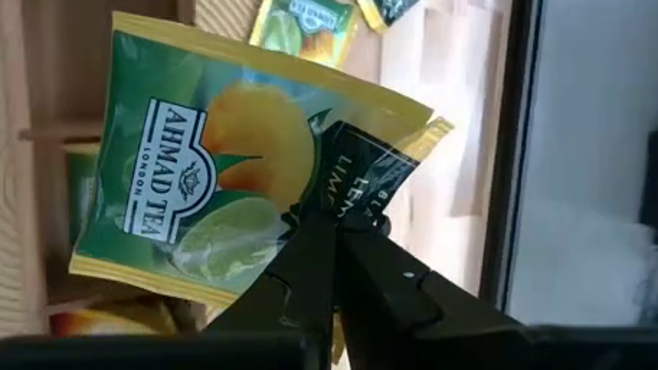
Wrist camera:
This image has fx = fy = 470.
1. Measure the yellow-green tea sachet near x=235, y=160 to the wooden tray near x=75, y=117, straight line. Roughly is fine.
6 inches.
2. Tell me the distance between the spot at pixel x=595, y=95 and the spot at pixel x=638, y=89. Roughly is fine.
14 inches.
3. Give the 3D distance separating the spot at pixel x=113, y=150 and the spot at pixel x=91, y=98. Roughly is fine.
6 inches.
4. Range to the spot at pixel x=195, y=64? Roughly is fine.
4 inches.
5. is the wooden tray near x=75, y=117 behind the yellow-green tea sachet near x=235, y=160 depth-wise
Yes.
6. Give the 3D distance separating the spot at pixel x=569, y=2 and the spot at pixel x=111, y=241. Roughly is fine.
83 inches.
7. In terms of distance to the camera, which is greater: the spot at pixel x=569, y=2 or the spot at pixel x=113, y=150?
The spot at pixel x=569, y=2.
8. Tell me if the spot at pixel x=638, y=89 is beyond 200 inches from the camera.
No.
